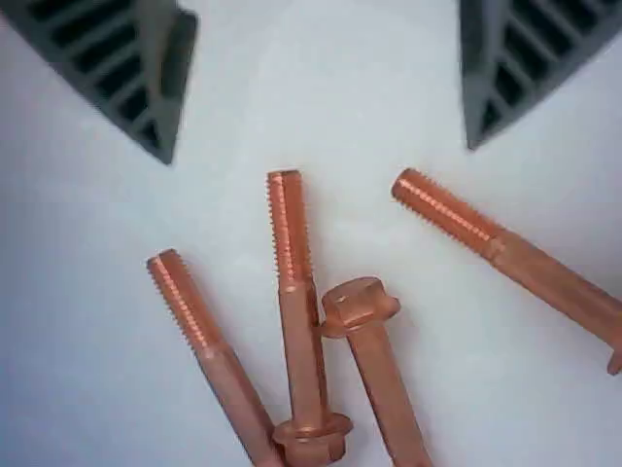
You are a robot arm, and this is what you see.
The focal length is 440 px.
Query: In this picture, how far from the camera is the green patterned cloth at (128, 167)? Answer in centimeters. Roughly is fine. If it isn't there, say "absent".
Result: absent
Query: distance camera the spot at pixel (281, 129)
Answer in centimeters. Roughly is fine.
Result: Roughly 4 cm.
